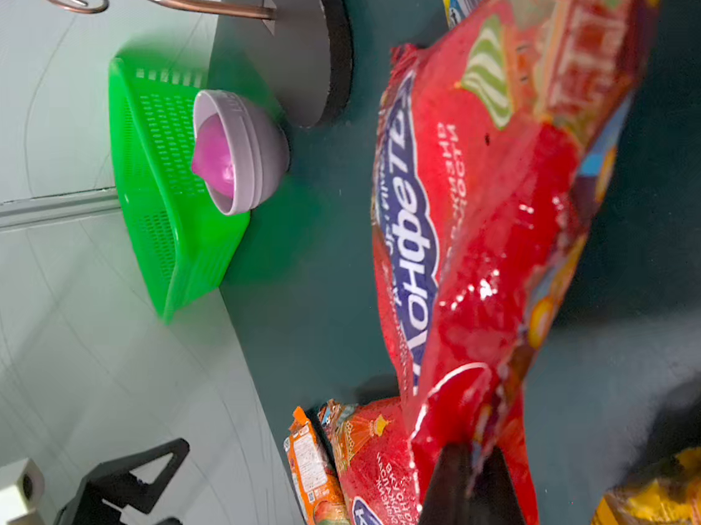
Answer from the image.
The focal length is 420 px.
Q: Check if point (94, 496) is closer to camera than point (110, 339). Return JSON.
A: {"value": true}
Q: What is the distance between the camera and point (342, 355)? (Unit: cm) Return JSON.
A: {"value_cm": 47.1}
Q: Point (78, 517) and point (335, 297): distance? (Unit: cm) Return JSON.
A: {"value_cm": 27.4}
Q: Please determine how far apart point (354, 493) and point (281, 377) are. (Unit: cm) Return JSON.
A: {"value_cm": 30.3}
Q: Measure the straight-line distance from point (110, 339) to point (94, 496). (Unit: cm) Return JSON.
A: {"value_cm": 39.6}
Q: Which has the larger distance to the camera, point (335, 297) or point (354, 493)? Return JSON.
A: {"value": "point (335, 297)"}
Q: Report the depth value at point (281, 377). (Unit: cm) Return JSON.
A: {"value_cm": 67.5}
